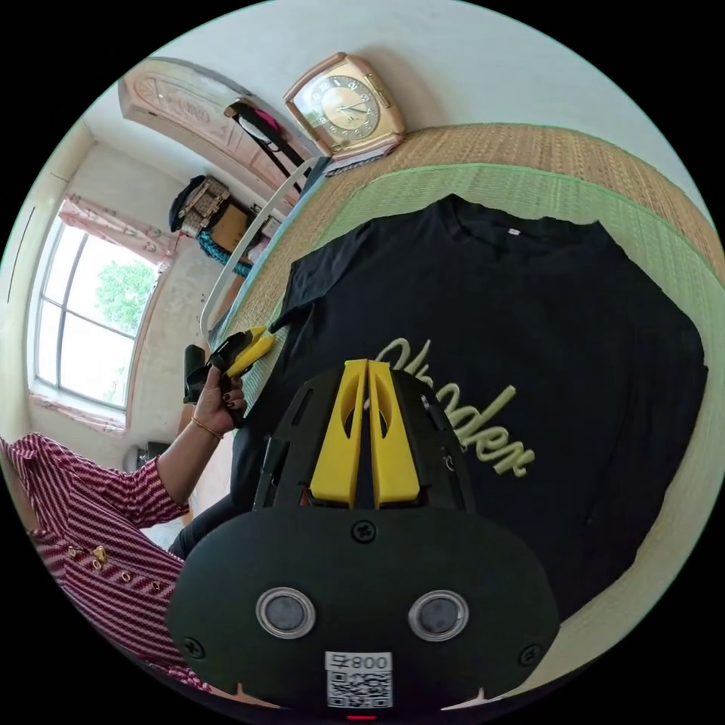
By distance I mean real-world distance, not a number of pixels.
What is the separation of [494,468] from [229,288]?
348.6 cm

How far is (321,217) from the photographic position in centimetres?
56.9

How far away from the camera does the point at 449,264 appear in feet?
0.932

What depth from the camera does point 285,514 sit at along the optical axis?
4.7 centimetres

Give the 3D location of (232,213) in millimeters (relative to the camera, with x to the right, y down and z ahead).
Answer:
(-1387, -1633, 1583)

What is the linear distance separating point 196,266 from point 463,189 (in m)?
3.129

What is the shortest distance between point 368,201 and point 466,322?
1.474 feet

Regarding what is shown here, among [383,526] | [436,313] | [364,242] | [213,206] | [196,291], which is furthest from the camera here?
[196,291]

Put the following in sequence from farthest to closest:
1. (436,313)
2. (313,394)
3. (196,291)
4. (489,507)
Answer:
(196,291) → (436,313) → (489,507) → (313,394)

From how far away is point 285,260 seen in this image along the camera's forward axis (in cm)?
60.3

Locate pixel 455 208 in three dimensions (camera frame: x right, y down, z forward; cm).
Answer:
(15.5, -27.9, 28.4)

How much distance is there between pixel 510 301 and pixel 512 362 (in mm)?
80

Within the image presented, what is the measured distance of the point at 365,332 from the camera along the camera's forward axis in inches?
13.73

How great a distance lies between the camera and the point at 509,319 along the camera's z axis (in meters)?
0.223

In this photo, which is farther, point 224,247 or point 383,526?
point 224,247

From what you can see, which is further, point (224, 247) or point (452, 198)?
point (224, 247)

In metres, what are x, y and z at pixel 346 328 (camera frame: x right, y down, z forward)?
(-0.035, -0.074, 0.375)

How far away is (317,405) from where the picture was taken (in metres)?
0.087

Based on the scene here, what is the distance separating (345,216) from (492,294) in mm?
463

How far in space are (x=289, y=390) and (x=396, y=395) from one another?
1.221 ft

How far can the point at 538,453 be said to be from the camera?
0.565ft

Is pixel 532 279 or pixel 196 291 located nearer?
pixel 532 279

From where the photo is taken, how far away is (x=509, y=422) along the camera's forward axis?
0.656 feet
